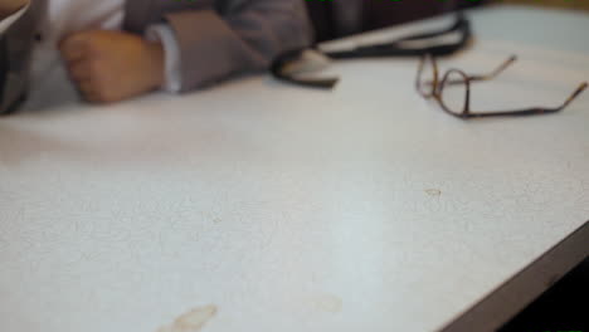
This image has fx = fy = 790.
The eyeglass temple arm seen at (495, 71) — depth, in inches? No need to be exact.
34in.
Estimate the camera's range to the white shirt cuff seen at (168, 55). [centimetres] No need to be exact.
80cm.
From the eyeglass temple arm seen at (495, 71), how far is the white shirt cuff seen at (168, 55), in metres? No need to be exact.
0.36m.
